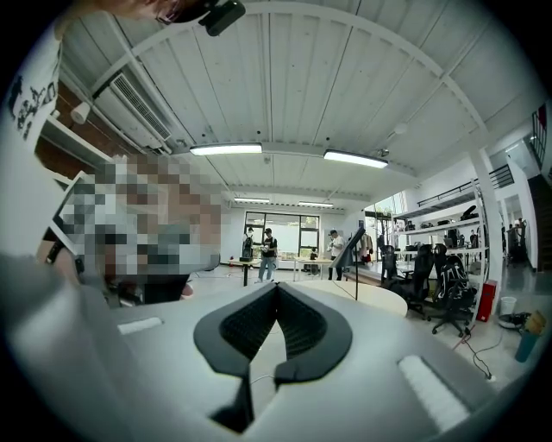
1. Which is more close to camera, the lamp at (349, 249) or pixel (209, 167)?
The lamp at (349, 249)
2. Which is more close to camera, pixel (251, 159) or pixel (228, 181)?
Pixel (251, 159)
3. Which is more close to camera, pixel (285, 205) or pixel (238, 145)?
Pixel (238, 145)
